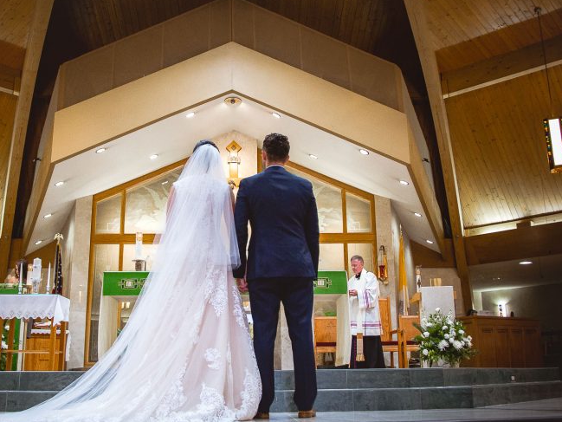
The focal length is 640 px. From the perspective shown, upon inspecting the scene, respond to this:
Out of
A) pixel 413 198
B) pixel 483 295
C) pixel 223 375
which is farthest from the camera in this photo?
pixel 483 295

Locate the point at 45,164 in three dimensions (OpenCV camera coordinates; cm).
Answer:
(-381, -76, 1008)

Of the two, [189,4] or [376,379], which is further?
[189,4]

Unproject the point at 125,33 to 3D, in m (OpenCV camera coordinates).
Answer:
(-2.89, -3.29, 11.65)

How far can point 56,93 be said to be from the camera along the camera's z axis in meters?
10.0

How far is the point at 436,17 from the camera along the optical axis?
10796 millimetres

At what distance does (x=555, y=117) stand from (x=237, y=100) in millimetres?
4861

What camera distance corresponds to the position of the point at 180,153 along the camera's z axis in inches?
477

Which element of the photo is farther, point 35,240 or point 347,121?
point 35,240

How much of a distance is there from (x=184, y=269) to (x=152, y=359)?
61 cm

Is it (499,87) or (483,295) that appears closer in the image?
(499,87)

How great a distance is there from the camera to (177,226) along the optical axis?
4.26m

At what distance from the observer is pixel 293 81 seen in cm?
1010

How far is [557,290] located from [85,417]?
16.2 metres

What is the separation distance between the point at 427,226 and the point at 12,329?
816cm

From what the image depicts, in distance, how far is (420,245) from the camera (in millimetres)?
14515

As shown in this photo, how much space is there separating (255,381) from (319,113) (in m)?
6.75

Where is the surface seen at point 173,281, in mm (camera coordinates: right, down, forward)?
(-685, 447, 4043)

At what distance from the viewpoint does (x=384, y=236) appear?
12.3m

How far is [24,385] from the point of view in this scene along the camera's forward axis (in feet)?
20.2

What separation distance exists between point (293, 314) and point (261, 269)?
324mm

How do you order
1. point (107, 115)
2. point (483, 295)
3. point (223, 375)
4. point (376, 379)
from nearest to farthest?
point (223, 375) → point (376, 379) → point (107, 115) → point (483, 295)

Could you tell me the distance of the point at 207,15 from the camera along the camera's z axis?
1016cm
